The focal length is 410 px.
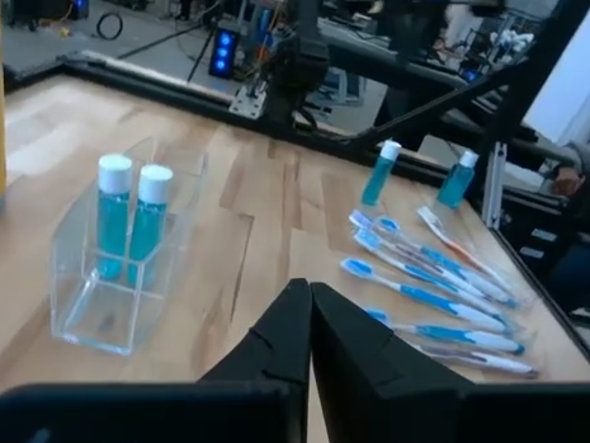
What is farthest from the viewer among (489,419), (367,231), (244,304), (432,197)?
(432,197)

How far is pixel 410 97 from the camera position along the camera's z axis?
41.51 inches

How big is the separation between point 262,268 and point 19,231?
0.21m

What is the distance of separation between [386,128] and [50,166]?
515mm

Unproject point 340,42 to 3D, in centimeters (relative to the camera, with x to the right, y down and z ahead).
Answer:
(10.6, -42.0, 97.4)

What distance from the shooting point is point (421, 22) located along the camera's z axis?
1.567 ft

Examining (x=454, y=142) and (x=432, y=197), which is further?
(x=454, y=142)

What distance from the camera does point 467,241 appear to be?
59.1 centimetres

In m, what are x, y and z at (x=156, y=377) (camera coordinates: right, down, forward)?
(-0.089, 0.100, 0.257)

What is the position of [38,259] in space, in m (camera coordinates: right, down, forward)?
(-0.199, 0.029, 0.306)

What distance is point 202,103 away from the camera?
2.264ft

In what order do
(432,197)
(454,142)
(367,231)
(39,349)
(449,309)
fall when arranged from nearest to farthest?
(39,349), (449,309), (367,231), (432,197), (454,142)

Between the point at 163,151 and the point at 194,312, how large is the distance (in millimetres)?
286

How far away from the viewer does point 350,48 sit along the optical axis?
0.98 m

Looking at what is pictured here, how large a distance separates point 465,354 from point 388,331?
0.34 meters

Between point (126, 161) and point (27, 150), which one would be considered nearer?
point (126, 161)

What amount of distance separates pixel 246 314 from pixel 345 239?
19.2 centimetres

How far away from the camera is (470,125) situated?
3.364 feet

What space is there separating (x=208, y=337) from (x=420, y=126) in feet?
1.81

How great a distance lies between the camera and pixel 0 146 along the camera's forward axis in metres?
0.31

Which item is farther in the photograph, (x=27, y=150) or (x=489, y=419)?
(x=27, y=150)

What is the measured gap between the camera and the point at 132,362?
0.26 meters

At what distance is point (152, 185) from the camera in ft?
0.90
